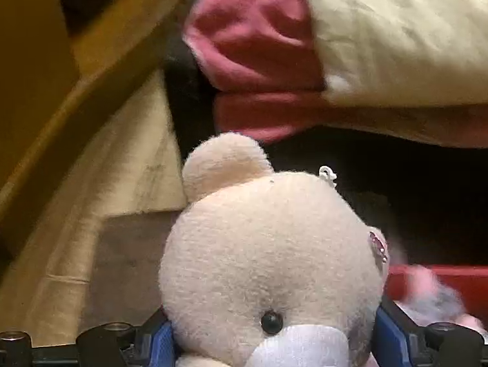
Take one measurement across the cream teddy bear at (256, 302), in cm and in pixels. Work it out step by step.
Actual span ≈ 5.8 cm
Edge pixels: (158, 279), (372, 330)
Span in pixels = √((372 - 158)² + (330 - 279)²) = 220 px
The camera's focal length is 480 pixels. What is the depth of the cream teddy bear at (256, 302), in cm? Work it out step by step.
Depth = focal length · actual span / span in pixels = 480 · 5.8 / 220 = 12.7 cm
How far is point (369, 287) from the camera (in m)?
0.13
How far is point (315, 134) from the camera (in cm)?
39.7
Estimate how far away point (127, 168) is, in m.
0.86
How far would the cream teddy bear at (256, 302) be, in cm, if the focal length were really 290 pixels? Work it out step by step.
Depth = focal length · actual span / span in pixels = 290 · 5.8 / 220 = 7.6 cm
